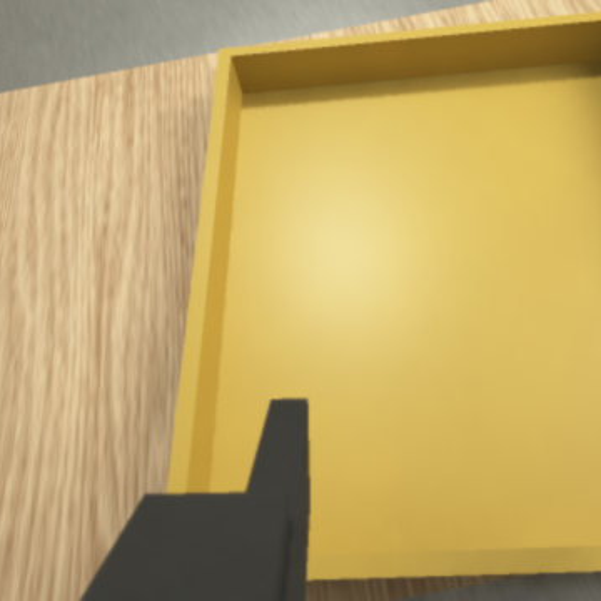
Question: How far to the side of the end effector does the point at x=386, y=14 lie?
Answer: left by 0.5 cm

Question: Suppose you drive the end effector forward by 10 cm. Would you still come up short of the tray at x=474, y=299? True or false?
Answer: false

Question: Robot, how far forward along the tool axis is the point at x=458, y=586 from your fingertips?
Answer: approximately 2.9 cm

